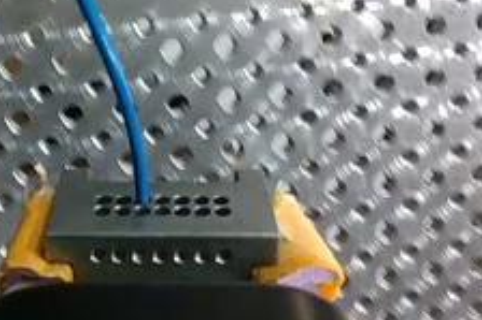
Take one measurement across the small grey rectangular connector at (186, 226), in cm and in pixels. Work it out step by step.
Physical size ≈ 4.1 cm
Endpoints: (48, 226), (276, 226)
Apparent size = 276 − 48 = 228 px
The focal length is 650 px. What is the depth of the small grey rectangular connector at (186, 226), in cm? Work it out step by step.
Depth = focal length × physical size ÷ apparent size = 650 × 4.1 ÷ 228 = 11.7 cm
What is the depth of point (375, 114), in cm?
25.4
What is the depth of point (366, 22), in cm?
24.5
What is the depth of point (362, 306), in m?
0.273
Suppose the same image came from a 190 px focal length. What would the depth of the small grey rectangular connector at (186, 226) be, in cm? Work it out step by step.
Depth = focal length × physical size ÷ apparent size = 190 × 4.1 ÷ 228 = 3.4 cm
